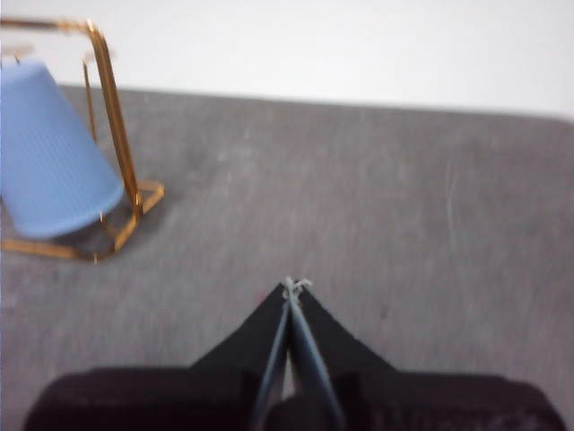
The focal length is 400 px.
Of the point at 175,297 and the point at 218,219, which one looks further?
the point at 218,219

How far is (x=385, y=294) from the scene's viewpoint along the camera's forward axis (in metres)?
0.31

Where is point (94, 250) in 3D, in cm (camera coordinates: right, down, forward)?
(-16.6, 3.0, 33.9)

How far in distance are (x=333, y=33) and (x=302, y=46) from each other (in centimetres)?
5.4

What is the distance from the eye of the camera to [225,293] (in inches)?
11.91

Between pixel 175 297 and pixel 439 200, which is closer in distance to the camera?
pixel 175 297

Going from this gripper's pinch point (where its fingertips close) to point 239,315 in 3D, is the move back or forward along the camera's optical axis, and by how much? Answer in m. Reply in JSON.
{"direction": "forward", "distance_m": 0.151}

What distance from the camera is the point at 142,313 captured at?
0.928ft

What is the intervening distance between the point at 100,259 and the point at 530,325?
1.080ft

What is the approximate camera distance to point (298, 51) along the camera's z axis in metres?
0.69

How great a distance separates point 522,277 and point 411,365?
5.58 inches

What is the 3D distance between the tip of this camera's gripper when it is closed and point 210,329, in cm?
15.9

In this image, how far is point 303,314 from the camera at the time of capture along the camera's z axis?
0.340 feet

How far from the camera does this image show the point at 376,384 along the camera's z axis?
5.6cm

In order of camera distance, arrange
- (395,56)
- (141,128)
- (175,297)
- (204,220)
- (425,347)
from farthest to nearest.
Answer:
(395,56) > (141,128) > (204,220) > (175,297) > (425,347)

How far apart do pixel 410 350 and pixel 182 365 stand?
0.14 meters

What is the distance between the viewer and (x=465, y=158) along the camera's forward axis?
52.3 cm

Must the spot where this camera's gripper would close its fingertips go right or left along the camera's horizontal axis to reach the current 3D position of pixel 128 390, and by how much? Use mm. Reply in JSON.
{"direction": "left", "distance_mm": 22}

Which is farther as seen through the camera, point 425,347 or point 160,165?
point 160,165

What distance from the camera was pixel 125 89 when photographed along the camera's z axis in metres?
0.73

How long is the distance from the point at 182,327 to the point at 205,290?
37mm

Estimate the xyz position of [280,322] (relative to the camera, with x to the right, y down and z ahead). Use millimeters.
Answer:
(-3, 27, 100)

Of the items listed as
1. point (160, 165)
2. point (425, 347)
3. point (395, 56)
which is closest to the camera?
point (425, 347)

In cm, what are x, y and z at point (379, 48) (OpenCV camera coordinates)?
(14.3, -27.6, 67.7)

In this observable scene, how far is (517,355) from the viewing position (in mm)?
264

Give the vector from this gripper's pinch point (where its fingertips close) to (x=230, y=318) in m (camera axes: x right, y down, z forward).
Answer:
(-0.045, 0.047, 0.148)

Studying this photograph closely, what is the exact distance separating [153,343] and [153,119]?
16.64 inches
